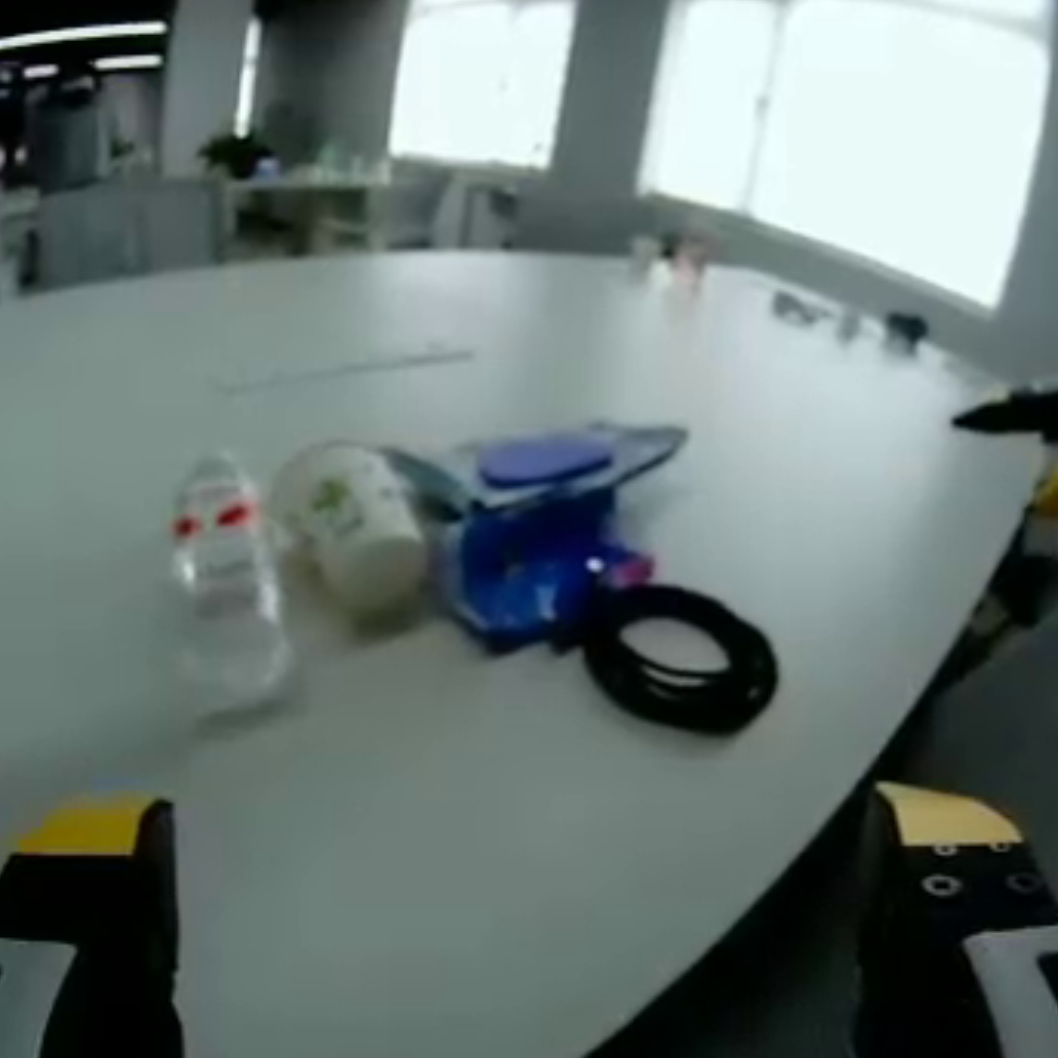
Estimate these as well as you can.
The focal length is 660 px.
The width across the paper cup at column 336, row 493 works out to 0.060 m.
